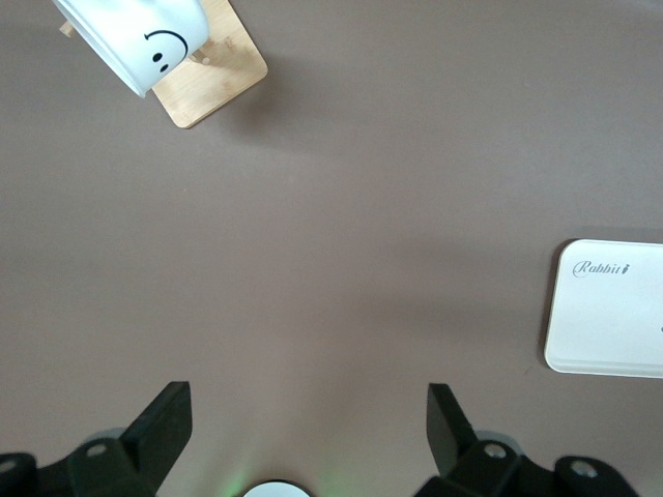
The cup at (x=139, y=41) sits 30.9 cm from the camera.
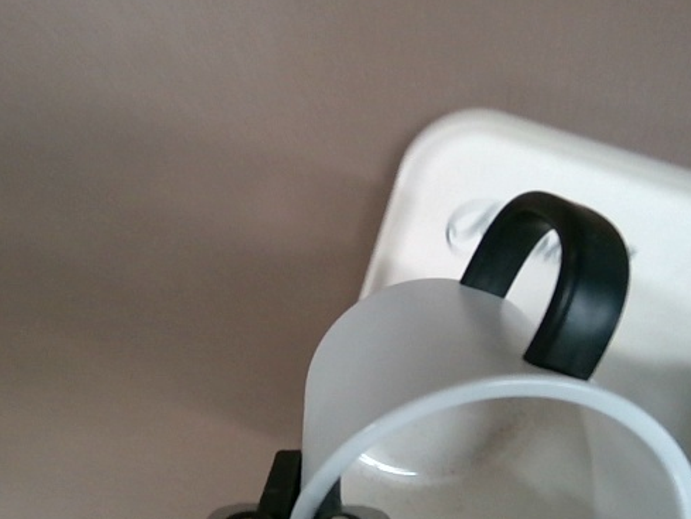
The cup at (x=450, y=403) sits 10.3 cm from the camera.
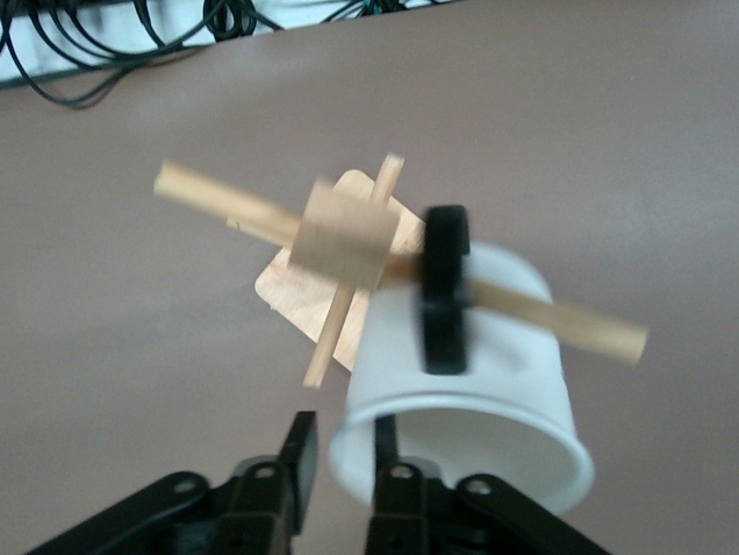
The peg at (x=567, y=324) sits 13.8 cm from the camera.
